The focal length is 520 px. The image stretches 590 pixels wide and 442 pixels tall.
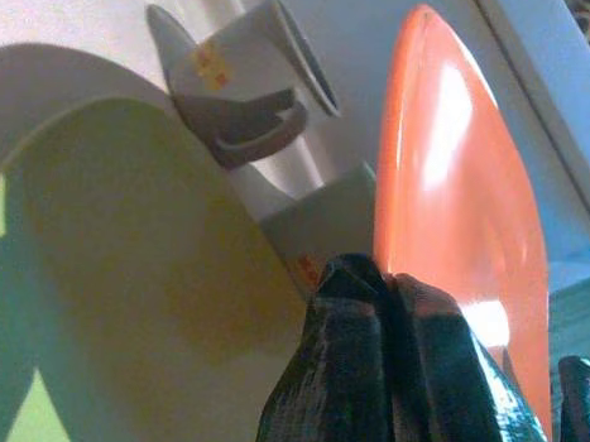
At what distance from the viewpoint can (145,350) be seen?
0.162m

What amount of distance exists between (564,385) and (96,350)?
23.7cm

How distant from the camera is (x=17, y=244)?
0.440 ft

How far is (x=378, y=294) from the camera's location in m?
0.087

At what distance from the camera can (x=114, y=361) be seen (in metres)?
0.148

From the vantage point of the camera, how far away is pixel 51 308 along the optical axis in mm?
136

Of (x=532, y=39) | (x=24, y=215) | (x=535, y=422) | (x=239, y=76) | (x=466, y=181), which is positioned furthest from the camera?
(x=532, y=39)

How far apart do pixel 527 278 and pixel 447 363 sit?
190 mm

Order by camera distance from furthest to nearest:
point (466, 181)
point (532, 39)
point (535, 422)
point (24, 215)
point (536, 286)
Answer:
1. point (532, 39)
2. point (536, 286)
3. point (466, 181)
4. point (24, 215)
5. point (535, 422)

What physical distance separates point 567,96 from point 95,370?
0.325 metres

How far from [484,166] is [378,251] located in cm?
13.3

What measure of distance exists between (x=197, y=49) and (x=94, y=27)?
0.060 meters

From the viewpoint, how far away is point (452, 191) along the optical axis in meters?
0.189

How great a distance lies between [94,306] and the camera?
0.494 feet

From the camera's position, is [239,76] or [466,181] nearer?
[466,181]

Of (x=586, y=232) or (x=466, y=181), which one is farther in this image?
(x=586, y=232)

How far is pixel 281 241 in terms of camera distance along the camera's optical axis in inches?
11.28

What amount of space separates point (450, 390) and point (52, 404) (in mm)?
100

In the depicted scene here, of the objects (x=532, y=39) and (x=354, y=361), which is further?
(x=532, y=39)

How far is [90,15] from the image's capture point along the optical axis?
0.253 metres

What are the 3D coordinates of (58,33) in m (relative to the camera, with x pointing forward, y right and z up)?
(0.217, -0.094, 0.075)

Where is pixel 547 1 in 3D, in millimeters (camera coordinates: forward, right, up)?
(338, 168, 146)

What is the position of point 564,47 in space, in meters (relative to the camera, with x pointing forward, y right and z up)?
(0.333, 0.178, 0.115)
